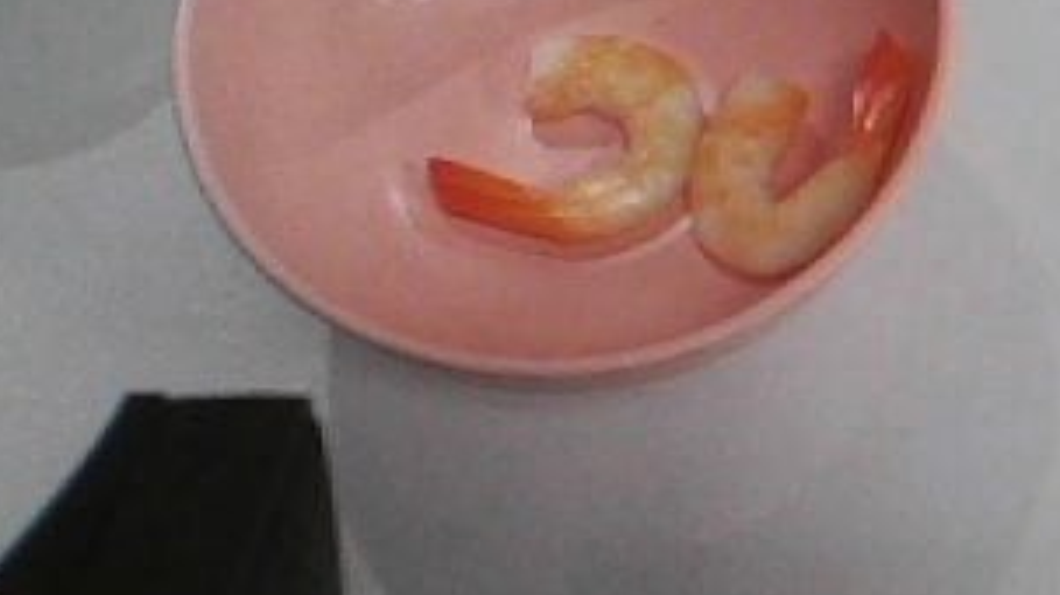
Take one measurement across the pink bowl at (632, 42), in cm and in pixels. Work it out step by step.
Actual size ≈ 13.2 cm
Endpoints: (176, 42), (946, 42)
Size in pixels = 946 - 176 = 770 px
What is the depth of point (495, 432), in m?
0.32
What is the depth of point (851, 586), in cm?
30.6
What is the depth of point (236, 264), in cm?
34.1
